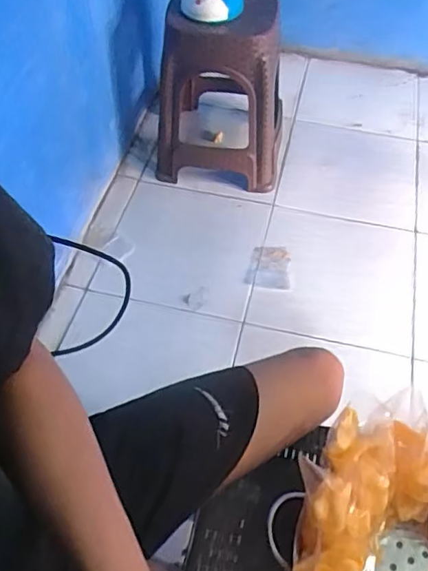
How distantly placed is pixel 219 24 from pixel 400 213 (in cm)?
71.2

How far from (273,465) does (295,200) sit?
38.94 inches

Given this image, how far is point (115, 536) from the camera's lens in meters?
0.359

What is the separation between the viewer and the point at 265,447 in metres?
0.638

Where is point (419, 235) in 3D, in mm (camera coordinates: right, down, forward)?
(572, -141, 1508)

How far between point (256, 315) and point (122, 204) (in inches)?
20.23

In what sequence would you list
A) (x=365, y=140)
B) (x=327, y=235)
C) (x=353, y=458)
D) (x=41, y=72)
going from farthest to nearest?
(x=365, y=140), (x=327, y=235), (x=41, y=72), (x=353, y=458)

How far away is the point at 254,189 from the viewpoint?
5.091ft

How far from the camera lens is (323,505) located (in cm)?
54.2

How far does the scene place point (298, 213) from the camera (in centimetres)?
153.8

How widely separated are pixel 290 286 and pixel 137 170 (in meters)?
0.590

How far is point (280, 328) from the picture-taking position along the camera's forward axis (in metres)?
1.329

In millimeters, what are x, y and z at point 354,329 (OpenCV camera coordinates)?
(337, 105, 1320)

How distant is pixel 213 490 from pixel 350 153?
50.78 inches

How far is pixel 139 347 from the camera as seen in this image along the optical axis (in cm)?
133.8

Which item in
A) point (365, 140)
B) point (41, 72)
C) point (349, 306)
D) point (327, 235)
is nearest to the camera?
point (41, 72)

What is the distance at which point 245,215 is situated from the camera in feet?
5.064

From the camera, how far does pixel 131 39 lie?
146.4 centimetres

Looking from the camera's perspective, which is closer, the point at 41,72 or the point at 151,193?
the point at 41,72

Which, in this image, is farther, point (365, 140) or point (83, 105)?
point (365, 140)

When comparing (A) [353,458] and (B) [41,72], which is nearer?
(A) [353,458]

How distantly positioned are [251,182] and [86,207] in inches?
18.13

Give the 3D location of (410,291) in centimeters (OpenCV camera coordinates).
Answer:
(51.1, 1.3, 141.8)
